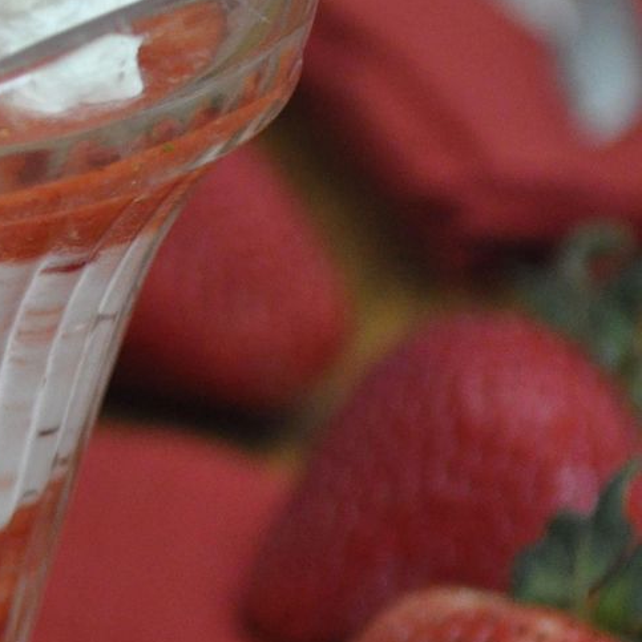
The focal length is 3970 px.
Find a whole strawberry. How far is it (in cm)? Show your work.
Pixel: (237, 299)
Edge pixels: (205, 402), (274, 168)
Size in pixels = sqrt((274 - 205)^2 + (402 - 168)^2) = 244 px
True size ≈ 3.5 cm
Depth = focal length * true size / size in pixels = 3970 * 3.5 / 244 = 56.9 cm
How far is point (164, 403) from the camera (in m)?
0.577
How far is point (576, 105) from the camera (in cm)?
61.0
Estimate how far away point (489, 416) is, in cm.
49.0
